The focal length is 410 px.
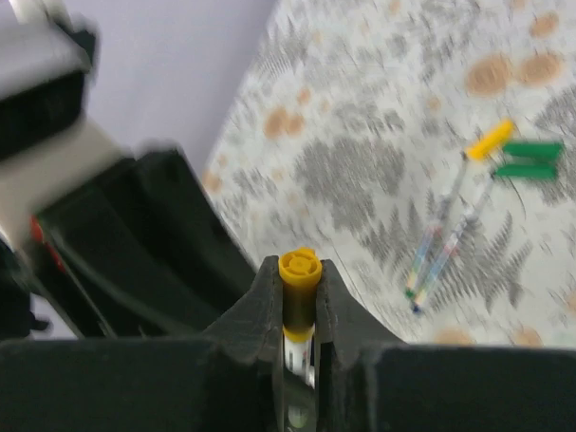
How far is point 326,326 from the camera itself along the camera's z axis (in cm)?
8.8

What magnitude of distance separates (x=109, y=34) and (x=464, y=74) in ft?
1.492

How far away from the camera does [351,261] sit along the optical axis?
0.413 m

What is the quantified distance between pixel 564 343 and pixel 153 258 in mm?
272

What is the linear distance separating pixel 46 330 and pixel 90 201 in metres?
0.165

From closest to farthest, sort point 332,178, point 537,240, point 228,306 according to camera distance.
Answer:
point 228,306 < point 537,240 < point 332,178

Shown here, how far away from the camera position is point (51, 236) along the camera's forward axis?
14.2cm

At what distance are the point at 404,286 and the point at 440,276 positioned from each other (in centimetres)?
3.5

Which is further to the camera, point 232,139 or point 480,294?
point 232,139

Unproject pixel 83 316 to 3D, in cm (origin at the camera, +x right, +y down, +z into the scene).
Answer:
(-8.1, 4.0, 16.4)

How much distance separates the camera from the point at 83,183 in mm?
160

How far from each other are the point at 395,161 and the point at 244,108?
0.973 ft

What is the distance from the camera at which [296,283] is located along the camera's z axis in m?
0.116

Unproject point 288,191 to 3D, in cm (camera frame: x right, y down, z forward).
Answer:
(0.2, -3.0, 50.6)

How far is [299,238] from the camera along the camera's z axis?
47.5 cm

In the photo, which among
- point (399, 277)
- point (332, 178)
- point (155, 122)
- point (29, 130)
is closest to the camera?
point (29, 130)

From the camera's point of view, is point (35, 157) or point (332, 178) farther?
point (332, 178)

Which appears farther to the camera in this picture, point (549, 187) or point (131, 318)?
point (549, 187)

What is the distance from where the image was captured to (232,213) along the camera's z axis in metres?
0.580

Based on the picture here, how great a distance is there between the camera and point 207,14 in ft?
2.016

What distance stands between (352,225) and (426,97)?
145 millimetres

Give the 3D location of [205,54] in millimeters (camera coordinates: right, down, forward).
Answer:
(-126, -247, 635)

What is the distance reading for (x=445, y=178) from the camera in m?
0.359
